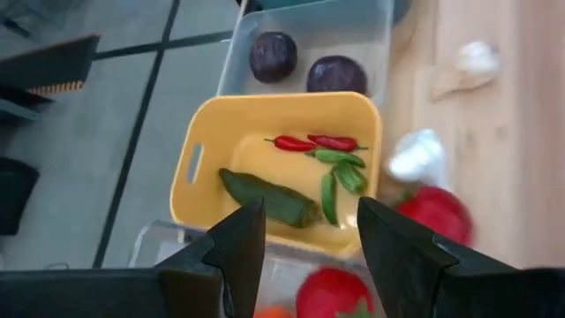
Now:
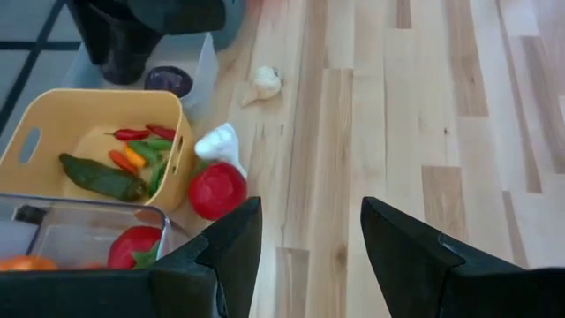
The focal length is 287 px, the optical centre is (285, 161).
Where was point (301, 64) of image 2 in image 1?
[523, 29]
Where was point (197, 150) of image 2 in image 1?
[393, 170]
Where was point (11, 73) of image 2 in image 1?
[145, 74]
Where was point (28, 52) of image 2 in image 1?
[155, 54]
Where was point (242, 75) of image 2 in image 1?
[425, 56]
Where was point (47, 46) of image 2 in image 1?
[171, 44]
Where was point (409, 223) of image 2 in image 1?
on the gripper
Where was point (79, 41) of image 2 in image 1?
[193, 36]
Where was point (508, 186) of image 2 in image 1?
out of view
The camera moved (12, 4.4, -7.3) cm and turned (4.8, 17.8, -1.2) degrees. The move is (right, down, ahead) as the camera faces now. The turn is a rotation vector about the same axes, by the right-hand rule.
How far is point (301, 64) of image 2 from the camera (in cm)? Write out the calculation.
Match in image 1: (523, 29)
Lens distortion: small
Corrected for the turn = (523, 29) rotated by (-4.8, -17.8, 1.2) degrees = (398, 80)
Shift in x = 398 - 301 = 97 px
Pixels from centre = 398 - 285 = 113 px
Depth = (focal length * move right - pixels from centre * move ahead) / shift = (287 * 12 - 113 * (-7.3)) / 97 = (3444 - (-824.9)) / 97 = 4268.9 / 97 = 44.0 cm
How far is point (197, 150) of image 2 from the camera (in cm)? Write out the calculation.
Match in image 1: (393, 170)
Lens distortion: small
Corrected for the turn = (393, 170) rotated by (-4.8, -17.8, 1.2) degrees = (299, 194)
Shift in x = 299 - 197 = 102 px
Pixels from centre = 299 - 285 = 14 px
Depth = (focal length * move right - pixels from centre * move ahead) / shift = (287 * 12 - 14 * (-7.3)) / 102 = (3444 - (-102.2)) / 102 = 3546.2 / 102 = 34.8 cm
